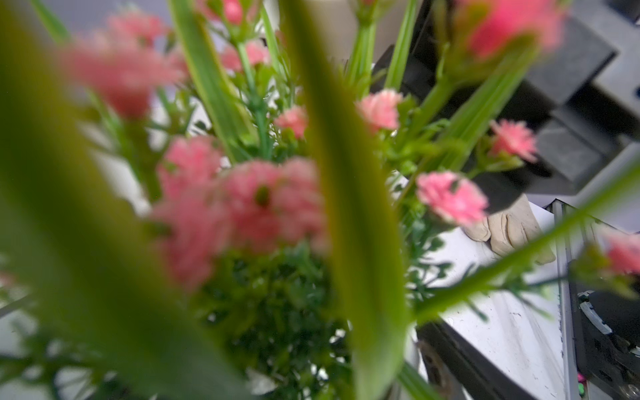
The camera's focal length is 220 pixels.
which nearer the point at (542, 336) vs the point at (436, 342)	point at (436, 342)
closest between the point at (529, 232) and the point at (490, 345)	point at (490, 345)
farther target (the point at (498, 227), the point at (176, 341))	point at (498, 227)
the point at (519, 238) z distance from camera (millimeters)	360
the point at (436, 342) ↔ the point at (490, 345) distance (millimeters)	234
